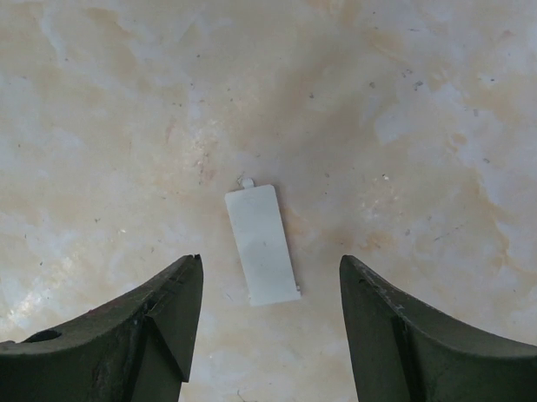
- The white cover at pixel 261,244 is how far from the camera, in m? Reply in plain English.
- The estimated depth of the white cover at pixel 261,244 from the camera is 0.185m.
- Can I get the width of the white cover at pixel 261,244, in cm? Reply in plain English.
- Measured across, the white cover at pixel 261,244 comes to 2.5cm.
